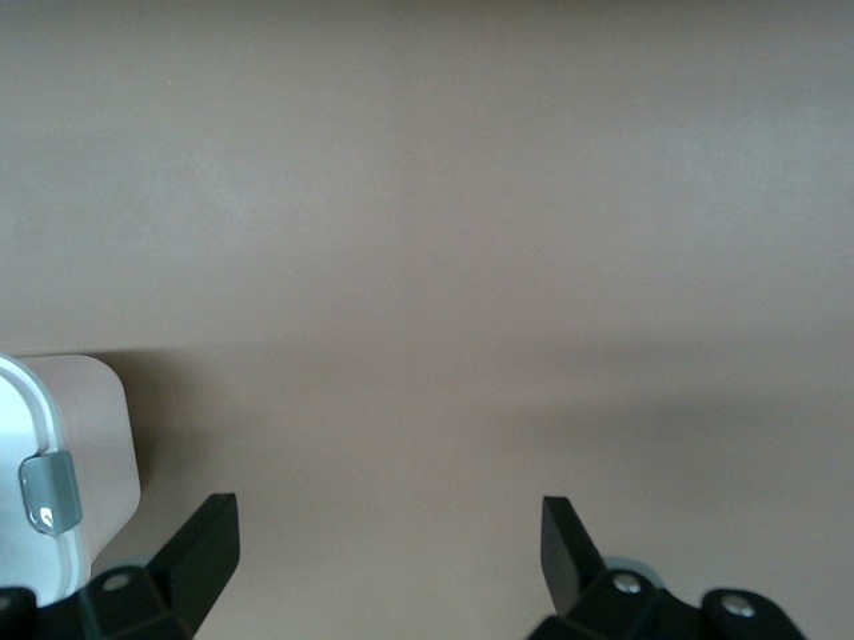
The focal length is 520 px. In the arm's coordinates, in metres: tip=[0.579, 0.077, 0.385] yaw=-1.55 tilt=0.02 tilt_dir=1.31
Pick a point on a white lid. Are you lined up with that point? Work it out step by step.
White lid: at (43, 563)
Where the gripper would land: (422, 338)
Offset right in the image ≈ -0.310 m
Offset up in the image ≈ -0.164 m
Image right, in the arm's axes = (cos(yaw), sin(yaw)) = (cos(-1.55), sin(-1.55)) = (0.021, -1.000)
Image up, in the arm's axes = (-sin(yaw), cos(yaw)) = (1.000, 0.021)
Move = offset right × image right + offset up × image up = -0.310 × (0.021, -1.000) + (-0.164) × (1.000, 0.021) = (-0.171, 0.307) m
Target = tip + move = (0.579, 0.077) + (-0.171, 0.307) = (0.408, 0.384) m
Distance to move = √((-0.171)² + 0.307²) = 0.351 m
Lined up (within 0.02 m)? 0.351 ≥ 0.02, so no
